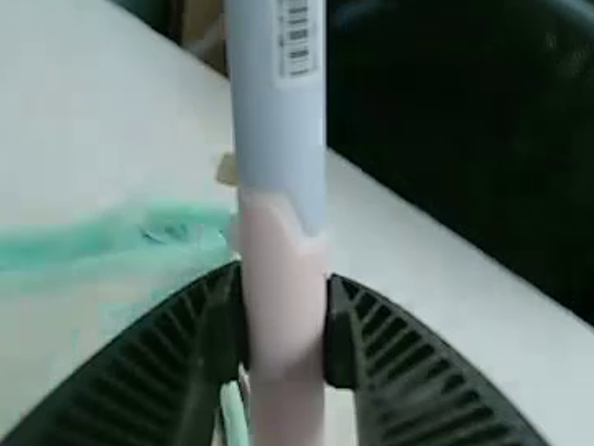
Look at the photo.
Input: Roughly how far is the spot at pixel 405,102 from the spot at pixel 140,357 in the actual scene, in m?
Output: 0.614 m
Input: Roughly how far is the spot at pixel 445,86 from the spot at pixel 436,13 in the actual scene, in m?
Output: 0.081 m
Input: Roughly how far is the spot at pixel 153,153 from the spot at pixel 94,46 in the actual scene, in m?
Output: 0.116 m
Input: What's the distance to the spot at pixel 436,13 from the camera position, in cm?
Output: 58.3 cm
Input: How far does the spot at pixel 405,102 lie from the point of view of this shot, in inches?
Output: 27.3 in
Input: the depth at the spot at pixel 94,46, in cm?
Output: 57.6 cm
